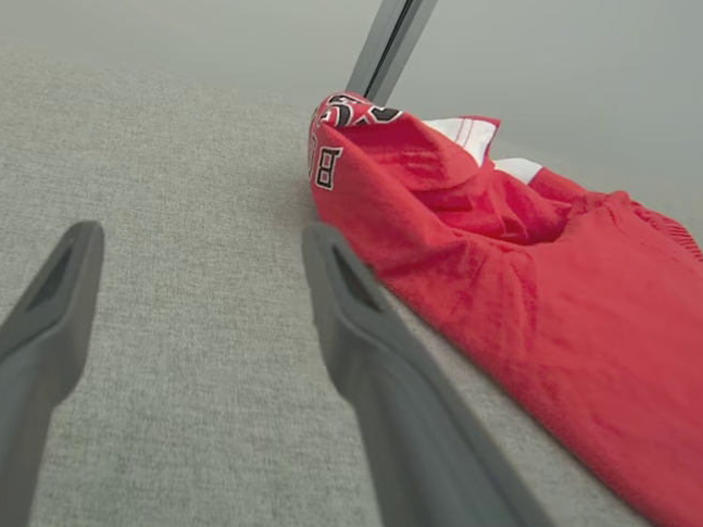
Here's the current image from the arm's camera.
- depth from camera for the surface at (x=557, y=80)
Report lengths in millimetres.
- approximately 781 millimetres
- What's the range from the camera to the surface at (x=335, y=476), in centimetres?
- approximately 17.8 centimetres
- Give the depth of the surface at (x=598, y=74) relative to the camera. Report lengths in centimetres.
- approximately 78.6 centimetres
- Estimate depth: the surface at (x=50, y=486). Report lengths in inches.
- approximately 5.4 inches
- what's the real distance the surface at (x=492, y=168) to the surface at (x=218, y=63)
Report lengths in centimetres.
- approximately 46.5 centimetres
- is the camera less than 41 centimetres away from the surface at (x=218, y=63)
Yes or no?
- no
